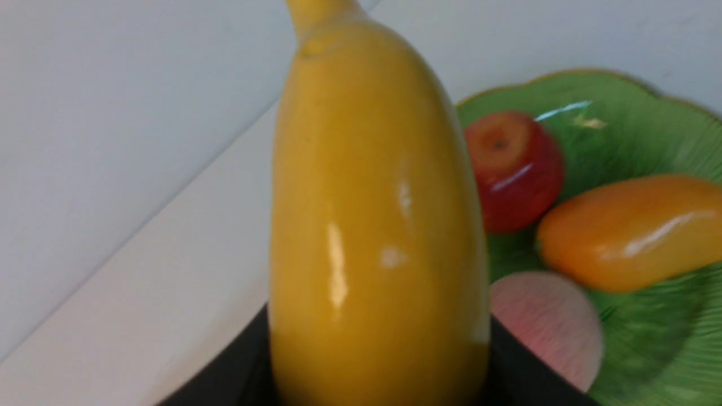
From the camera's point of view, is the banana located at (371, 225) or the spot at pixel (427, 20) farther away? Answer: The spot at pixel (427, 20), I'd say.
